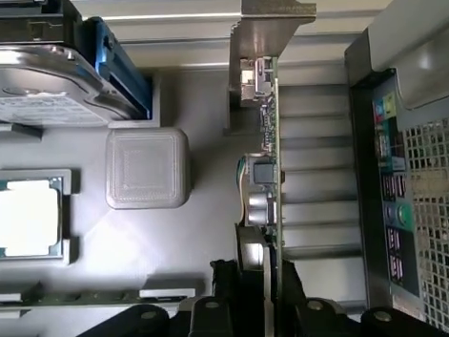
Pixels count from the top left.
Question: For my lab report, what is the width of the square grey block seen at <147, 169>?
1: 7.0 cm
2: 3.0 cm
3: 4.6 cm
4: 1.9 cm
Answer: 2: 3.0 cm

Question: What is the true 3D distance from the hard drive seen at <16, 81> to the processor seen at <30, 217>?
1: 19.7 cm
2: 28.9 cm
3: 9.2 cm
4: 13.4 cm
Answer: 4: 13.4 cm

